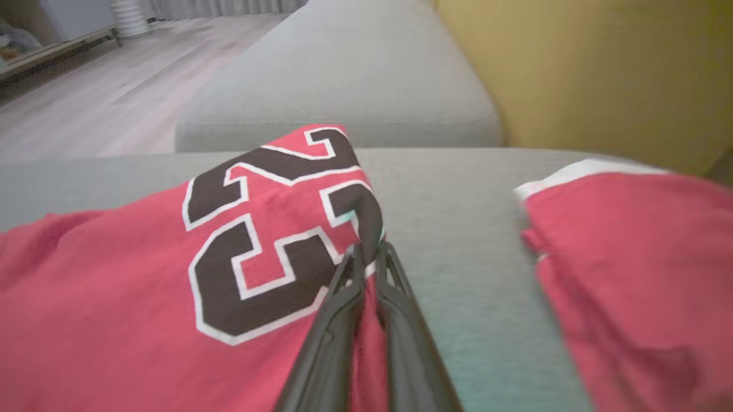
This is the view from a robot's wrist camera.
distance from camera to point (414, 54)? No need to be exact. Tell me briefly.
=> The camera sees point (414, 54) at a depth of 56 centimeters.
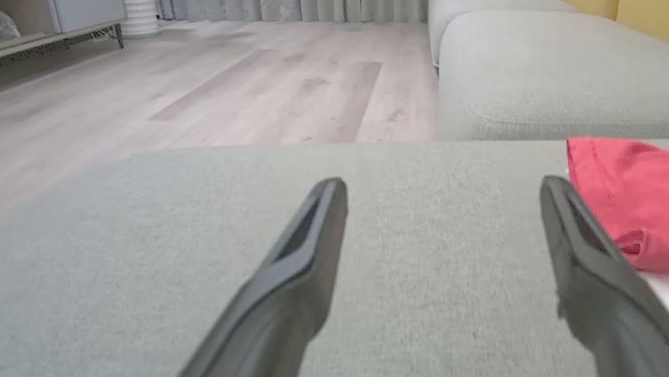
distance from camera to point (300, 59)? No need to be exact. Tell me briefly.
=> The camera sees point (300, 59) at a depth of 256 centimeters.
